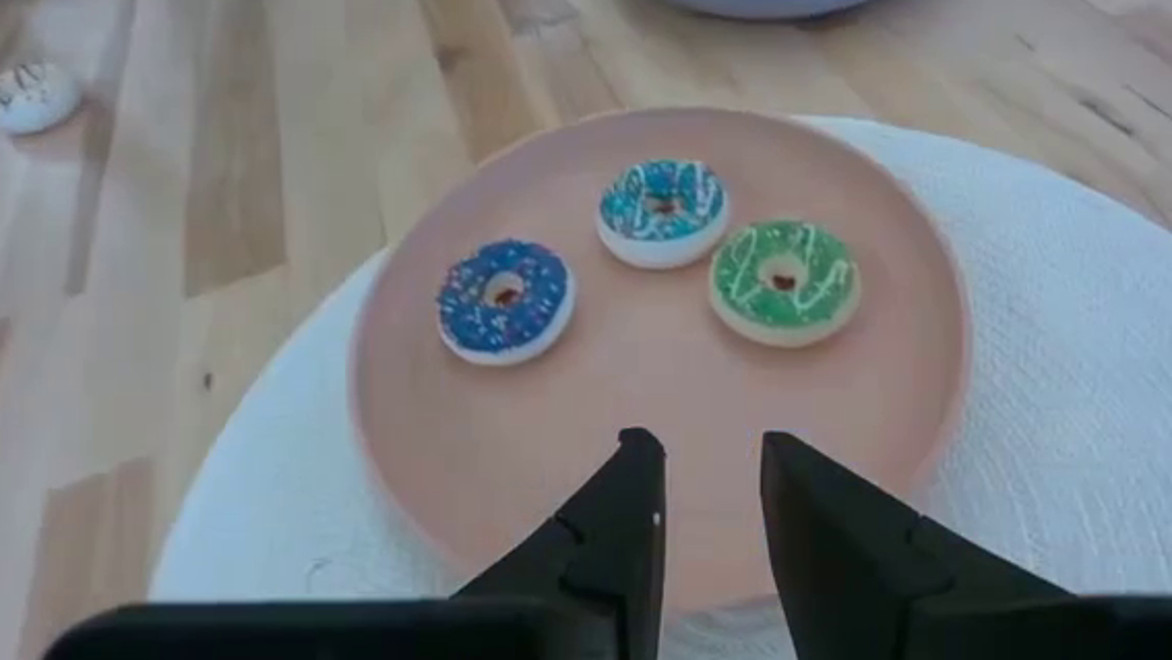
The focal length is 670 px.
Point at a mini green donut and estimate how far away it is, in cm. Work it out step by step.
Location: (786, 286)
Opposite edges: (712, 284), (858, 284)
Apparent size = 858 - 712 = 146 px
Actual size ≈ 4.7 cm
Distance = focal length * actual size / apparent size = 670 * 4.7 / 146 = 21.6 cm
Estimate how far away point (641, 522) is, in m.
0.074
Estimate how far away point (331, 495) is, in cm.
21.6
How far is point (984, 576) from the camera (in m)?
0.061
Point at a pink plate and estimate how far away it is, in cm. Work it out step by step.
Location: (488, 439)
Opposite edges: (369, 301), (957, 406)
Apparent size = sqrt((957 - 369)^2 + (406 - 301)^2) = 597 px
Actual size ≈ 18.8 cm
Distance = focal length * actual size / apparent size = 670 * 18.8 / 597 = 21.1 cm
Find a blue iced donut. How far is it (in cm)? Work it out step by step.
Location: (507, 292)
Opposite edges: (437, 303), (573, 303)
Apparent size = 573 - 437 = 136 px
Actual size ≈ 4.9 cm
Distance = focal length * actual size / apparent size = 670 * 4.9 / 136 = 24.1 cm
